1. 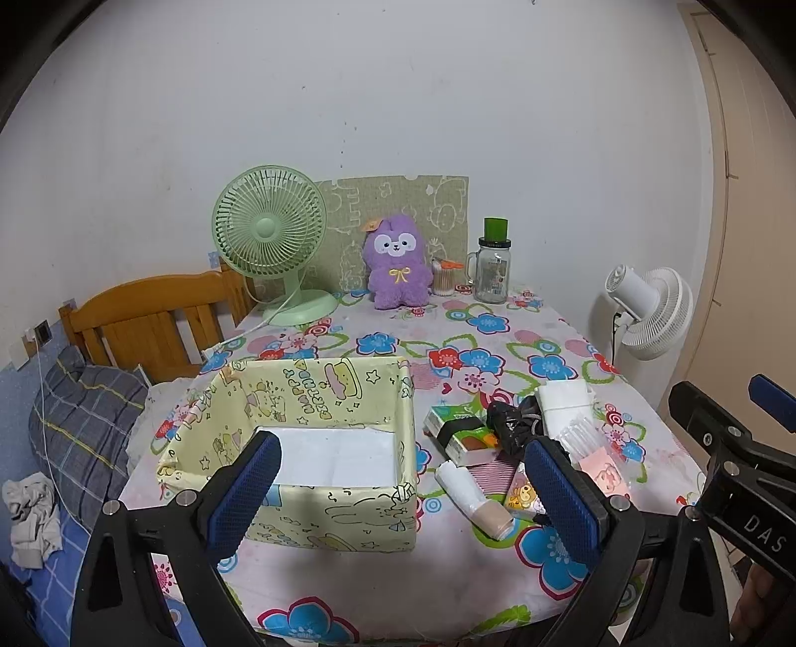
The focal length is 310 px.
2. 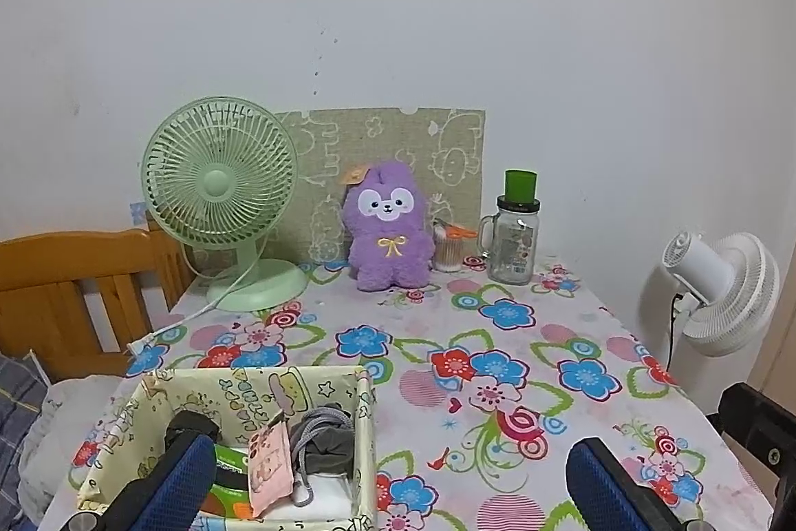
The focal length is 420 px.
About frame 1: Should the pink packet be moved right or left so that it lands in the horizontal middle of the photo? Left
